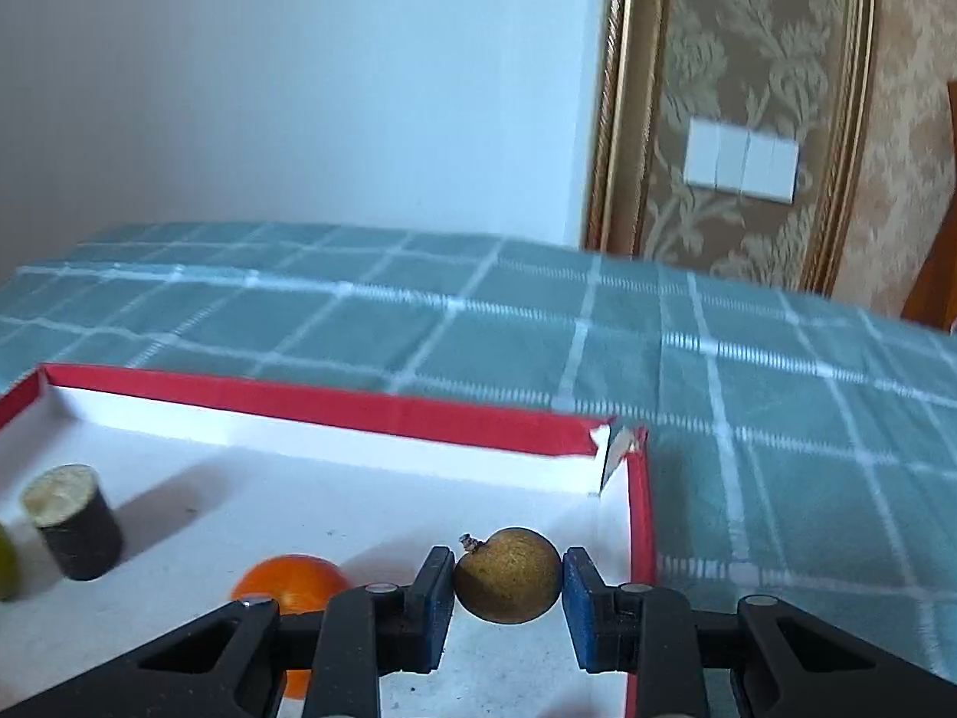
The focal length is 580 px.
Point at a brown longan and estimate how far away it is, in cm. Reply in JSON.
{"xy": [509, 576], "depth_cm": 12.6}
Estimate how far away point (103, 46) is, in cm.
57.2
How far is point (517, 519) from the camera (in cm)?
22.6
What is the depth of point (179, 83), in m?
0.64
